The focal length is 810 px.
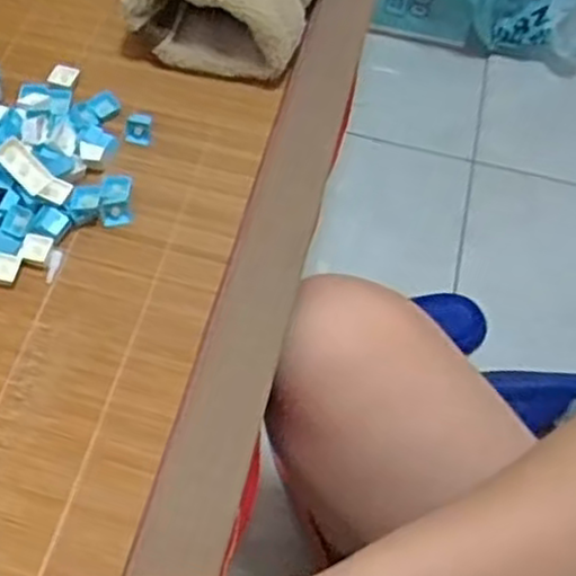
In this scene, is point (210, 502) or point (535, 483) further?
point (210, 502)

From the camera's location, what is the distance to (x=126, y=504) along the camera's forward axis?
0.43 m

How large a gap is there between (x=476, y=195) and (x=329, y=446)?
75.9cm

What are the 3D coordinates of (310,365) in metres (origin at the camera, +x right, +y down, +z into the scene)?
(0.012, 0.046, 0.496)

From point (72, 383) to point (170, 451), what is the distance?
6.9 centimetres

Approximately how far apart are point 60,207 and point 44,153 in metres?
0.04

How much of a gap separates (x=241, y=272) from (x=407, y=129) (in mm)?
741

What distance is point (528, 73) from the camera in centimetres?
130.0

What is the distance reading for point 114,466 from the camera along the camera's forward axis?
0.44 metres

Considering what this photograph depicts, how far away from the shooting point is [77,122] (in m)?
0.55

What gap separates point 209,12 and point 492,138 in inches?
32.97

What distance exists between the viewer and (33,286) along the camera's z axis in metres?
0.49

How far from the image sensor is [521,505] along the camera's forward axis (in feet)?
1.21

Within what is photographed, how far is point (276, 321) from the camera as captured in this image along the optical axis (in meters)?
0.51

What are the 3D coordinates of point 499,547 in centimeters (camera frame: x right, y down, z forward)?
(8.7, 10.8, 35.3)

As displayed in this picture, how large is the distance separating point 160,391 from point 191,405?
0.02 meters

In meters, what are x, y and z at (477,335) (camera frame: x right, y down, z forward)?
(0.228, 0.057, 1.023)

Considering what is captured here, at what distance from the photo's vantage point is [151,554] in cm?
41.7

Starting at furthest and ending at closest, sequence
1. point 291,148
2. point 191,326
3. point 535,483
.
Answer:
point 291,148, point 191,326, point 535,483

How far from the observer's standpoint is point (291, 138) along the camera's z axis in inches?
22.84

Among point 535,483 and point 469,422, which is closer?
point 535,483

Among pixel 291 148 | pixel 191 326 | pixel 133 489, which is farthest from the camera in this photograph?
pixel 291 148
